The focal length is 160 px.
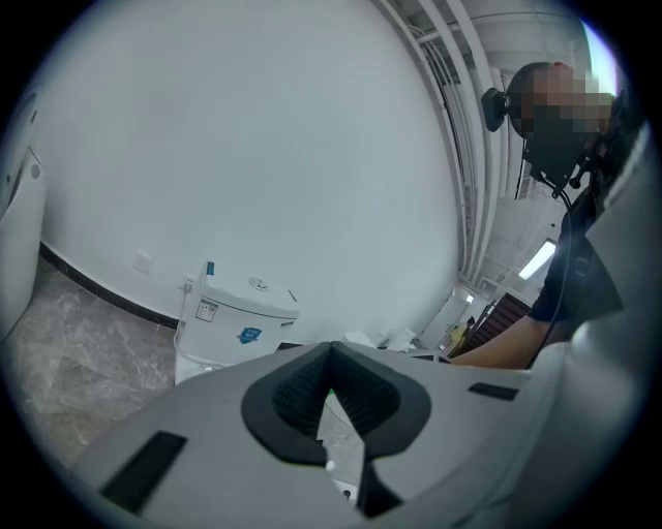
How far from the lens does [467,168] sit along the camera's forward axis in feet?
5.62

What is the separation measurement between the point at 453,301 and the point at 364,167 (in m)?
7.22

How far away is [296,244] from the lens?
106.9 centimetres

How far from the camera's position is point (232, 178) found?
672mm

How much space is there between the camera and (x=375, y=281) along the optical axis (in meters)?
1.84

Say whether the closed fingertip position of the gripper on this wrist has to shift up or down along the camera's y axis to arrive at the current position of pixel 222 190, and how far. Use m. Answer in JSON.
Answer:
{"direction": "up", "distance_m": 0.440}

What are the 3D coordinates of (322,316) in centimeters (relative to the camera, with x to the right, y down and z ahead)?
(-11.5, 55.4, 158.6)

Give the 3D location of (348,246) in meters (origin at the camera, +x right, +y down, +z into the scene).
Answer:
(0.130, -0.155, 1.340)

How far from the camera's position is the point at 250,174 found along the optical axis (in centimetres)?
71.4

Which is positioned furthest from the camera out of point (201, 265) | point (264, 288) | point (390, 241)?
point (390, 241)

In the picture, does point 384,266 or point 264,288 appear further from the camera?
point 384,266

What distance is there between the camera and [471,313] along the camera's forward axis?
5112 millimetres

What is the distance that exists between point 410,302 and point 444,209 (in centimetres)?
182.8

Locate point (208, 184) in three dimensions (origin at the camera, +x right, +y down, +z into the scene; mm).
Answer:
(-635, -408, 618)

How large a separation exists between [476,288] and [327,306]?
638.5cm

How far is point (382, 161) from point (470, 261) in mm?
4396

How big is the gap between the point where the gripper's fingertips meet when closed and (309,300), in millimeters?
1322

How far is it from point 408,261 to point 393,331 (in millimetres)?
1920

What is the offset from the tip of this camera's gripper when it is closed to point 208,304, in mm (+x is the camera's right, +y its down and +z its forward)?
(-431, 83, 328)

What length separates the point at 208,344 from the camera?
47.4cm

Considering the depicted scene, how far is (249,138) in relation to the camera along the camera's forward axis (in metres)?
0.62

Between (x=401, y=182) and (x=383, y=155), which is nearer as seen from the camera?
(x=383, y=155)

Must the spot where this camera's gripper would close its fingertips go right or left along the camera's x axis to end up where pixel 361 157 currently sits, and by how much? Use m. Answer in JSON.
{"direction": "right", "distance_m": 0.202}

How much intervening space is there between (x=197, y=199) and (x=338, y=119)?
3.197 ft

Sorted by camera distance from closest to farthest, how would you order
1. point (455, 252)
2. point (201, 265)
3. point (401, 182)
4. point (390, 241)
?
1. point (201, 265)
2. point (401, 182)
3. point (390, 241)
4. point (455, 252)

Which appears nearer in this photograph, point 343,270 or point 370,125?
point 370,125

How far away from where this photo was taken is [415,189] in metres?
1.51
